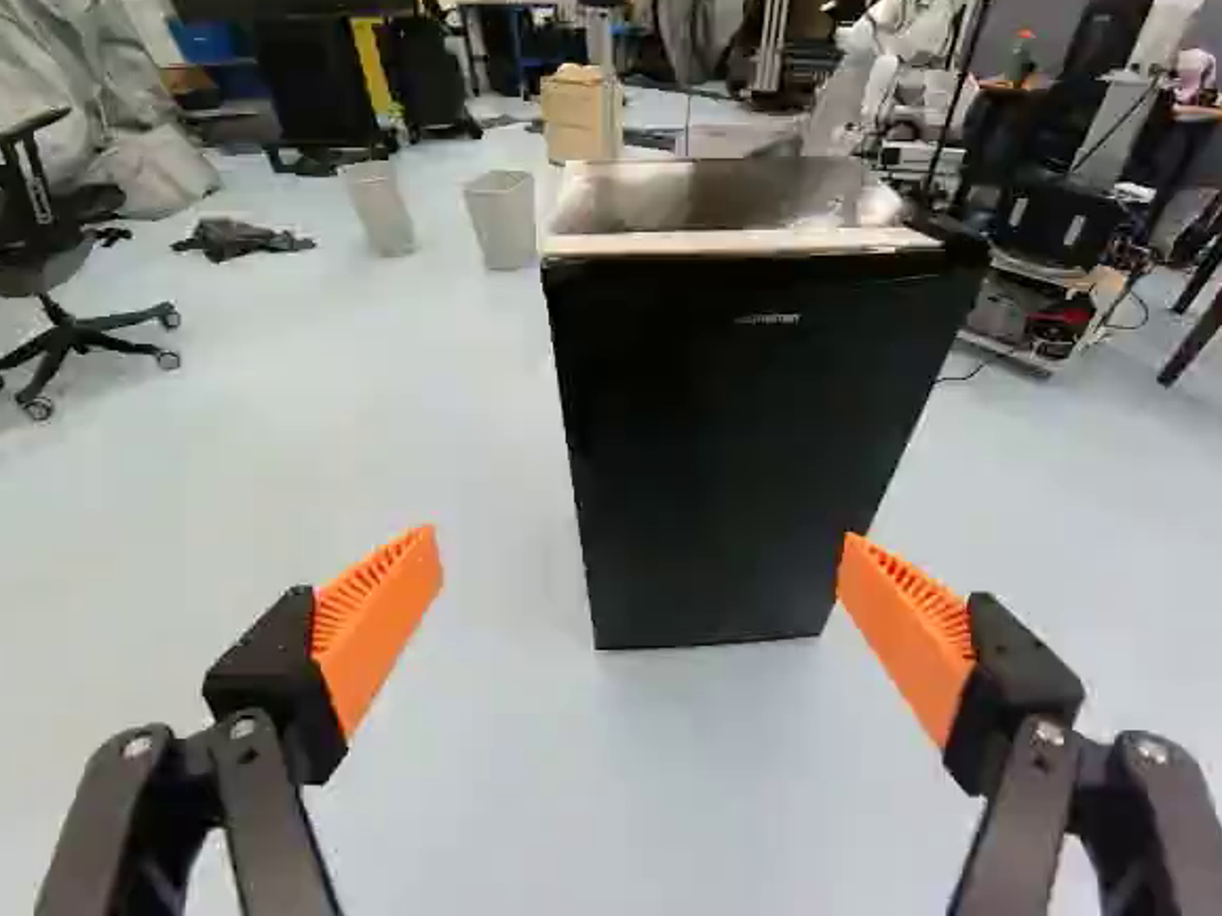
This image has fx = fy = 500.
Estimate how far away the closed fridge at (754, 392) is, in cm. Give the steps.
Real size ≈ 45.9 cm
Endpoints: (561, 415), (940, 370)
Size in pixels = √((940 − 561)² + (415 − 370)²) = 382 px
Distance = focal length × real size ÷ size in pixels = 500 × 45.9 ÷ 382 = 60.1 cm
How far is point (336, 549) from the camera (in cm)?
115.1
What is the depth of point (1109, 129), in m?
1.49
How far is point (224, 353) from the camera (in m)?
1.84
